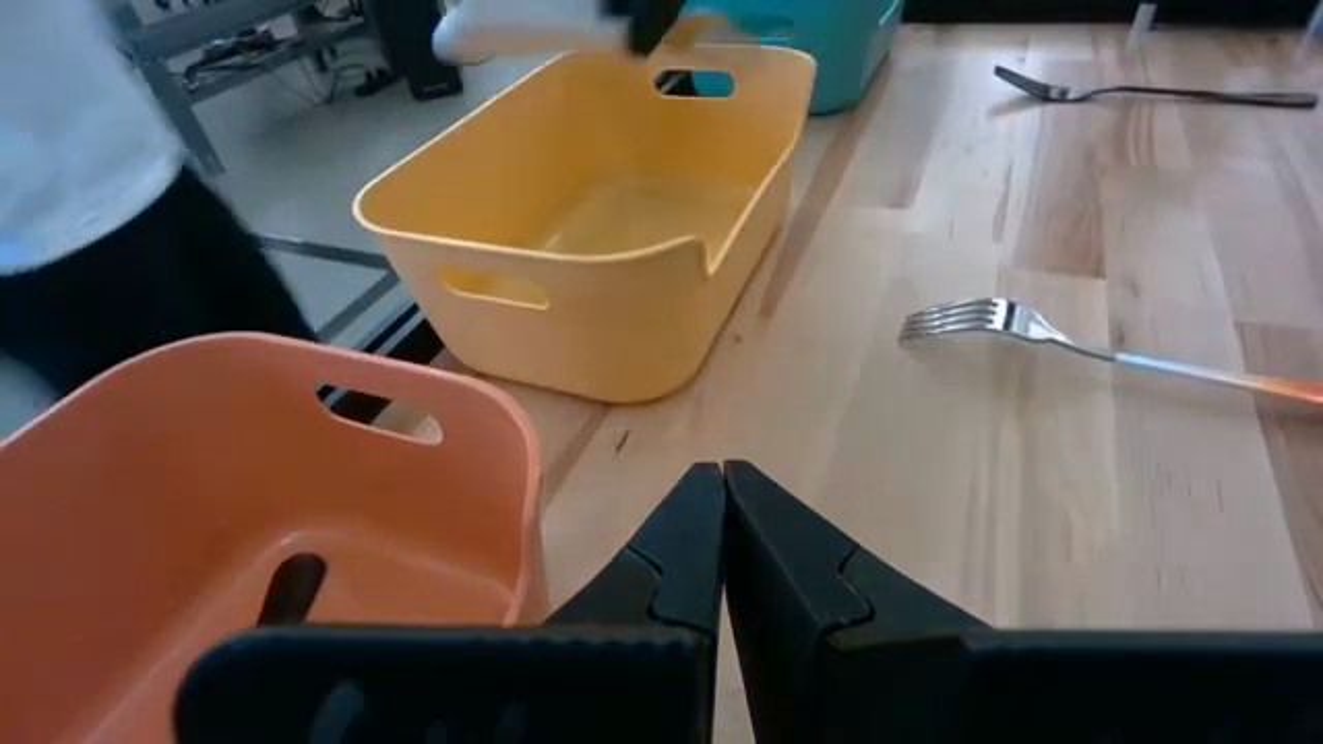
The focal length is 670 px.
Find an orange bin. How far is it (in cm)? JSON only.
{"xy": [575, 220], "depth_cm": 37.8}
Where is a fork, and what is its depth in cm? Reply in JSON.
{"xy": [999, 317], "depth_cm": 26.8}
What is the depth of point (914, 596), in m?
0.06
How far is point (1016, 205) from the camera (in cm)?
35.2
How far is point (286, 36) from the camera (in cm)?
347.4
